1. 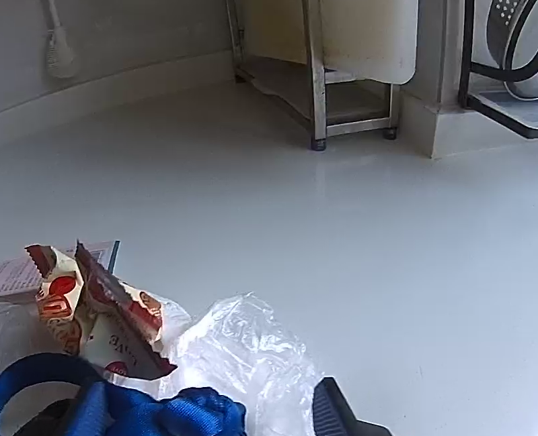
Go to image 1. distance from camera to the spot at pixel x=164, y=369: 4 inches
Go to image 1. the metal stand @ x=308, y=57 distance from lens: 11 inches
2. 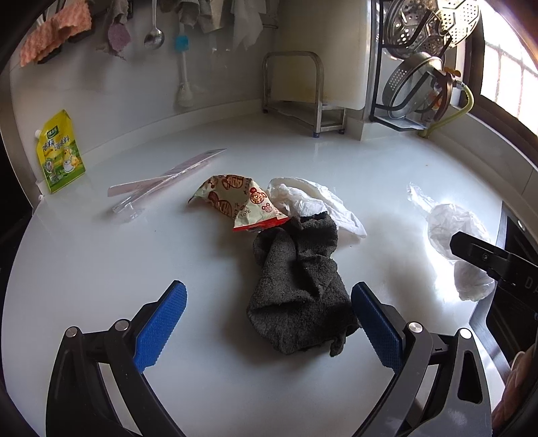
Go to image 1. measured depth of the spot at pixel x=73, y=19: 16 inches
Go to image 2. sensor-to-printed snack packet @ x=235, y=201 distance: 8 inches
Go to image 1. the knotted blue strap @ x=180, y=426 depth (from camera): 4 inches
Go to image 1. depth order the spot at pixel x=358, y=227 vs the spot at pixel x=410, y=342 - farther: The spot at pixel x=358, y=227
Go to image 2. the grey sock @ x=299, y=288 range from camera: 5 inches
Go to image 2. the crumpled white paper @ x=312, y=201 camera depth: 7 inches
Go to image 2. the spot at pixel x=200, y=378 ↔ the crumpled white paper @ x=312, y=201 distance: 7 inches
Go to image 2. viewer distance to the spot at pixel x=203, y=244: 7 inches
